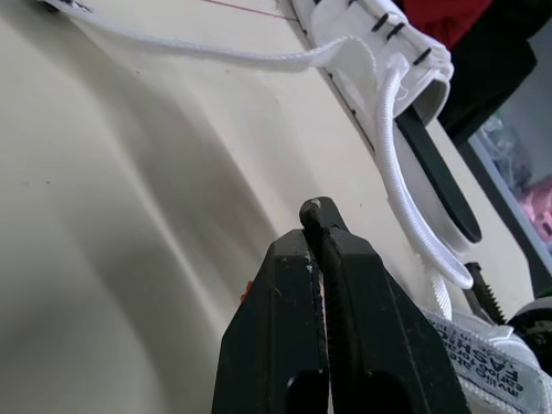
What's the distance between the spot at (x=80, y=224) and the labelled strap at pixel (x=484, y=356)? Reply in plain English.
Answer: Best guess: 4.0 inches.
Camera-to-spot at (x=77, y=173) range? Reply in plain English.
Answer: Close to 4.3 inches.
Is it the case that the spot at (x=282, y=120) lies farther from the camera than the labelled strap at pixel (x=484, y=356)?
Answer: Yes.
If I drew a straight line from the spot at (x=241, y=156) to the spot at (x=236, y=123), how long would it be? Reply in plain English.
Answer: My estimate is 0.7 inches.
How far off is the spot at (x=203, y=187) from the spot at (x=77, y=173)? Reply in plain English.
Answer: Approximately 1.8 inches.
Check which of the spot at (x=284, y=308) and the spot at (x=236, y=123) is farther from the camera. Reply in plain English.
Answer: The spot at (x=236, y=123) is the more distant one.
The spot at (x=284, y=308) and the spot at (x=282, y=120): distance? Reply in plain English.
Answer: Straight line: 6.5 inches.
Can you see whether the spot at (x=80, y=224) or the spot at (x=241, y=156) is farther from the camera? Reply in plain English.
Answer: I'd go with the spot at (x=241, y=156).
